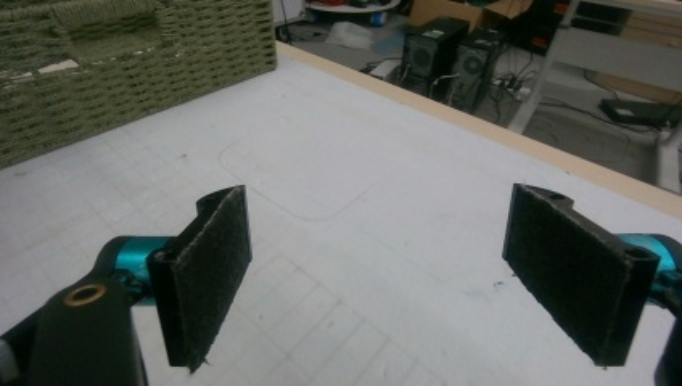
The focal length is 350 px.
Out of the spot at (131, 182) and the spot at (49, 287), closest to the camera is the spot at (49, 287).
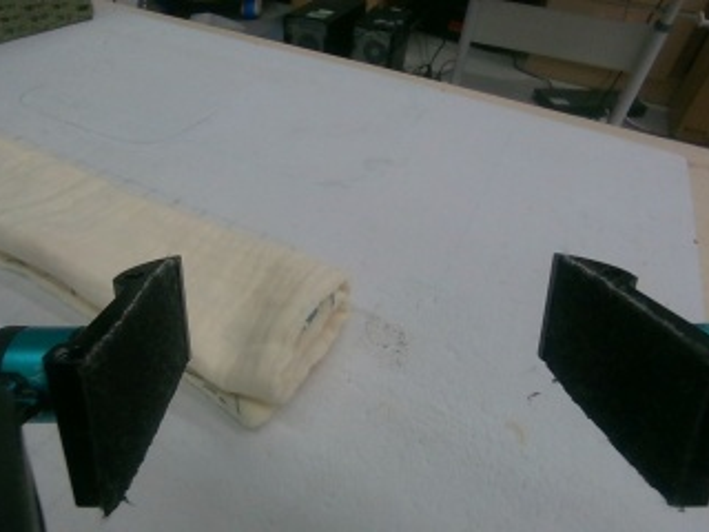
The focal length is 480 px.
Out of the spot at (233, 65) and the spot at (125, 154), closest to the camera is the spot at (125, 154).
